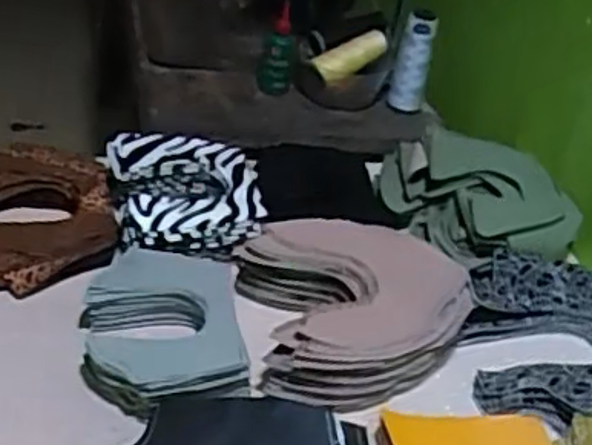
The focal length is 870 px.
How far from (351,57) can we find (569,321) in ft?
1.508

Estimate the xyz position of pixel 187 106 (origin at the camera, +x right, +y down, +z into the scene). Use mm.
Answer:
(-137, -147, 1102)

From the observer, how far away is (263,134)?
3.501ft

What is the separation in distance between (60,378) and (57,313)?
76 millimetres

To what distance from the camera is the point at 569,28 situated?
0.899m

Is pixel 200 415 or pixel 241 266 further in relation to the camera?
pixel 241 266

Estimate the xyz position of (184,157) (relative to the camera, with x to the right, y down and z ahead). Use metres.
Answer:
(-0.107, -0.063, 0.840)

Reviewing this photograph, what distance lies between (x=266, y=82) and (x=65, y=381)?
53.6cm

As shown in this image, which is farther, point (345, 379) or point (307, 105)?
point (307, 105)

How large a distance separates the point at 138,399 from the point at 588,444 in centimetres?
32.9

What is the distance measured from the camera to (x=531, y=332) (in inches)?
30.40

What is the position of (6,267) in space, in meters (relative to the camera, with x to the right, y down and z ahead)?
(-0.243, 0.038, 0.732)

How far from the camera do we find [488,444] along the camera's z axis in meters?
0.628

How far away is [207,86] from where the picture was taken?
42.98 inches

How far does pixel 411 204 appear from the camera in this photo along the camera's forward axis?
86.2 centimetres

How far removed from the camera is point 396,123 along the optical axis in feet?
3.620

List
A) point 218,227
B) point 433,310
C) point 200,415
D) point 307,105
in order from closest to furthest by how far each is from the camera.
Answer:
point 200,415 < point 433,310 < point 218,227 < point 307,105

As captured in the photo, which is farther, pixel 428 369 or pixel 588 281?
pixel 588 281

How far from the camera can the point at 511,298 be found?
76.3 cm

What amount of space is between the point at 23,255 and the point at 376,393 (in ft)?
1.050

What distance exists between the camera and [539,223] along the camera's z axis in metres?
0.818

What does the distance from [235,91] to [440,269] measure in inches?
17.50

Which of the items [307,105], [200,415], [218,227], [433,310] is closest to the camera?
[200,415]
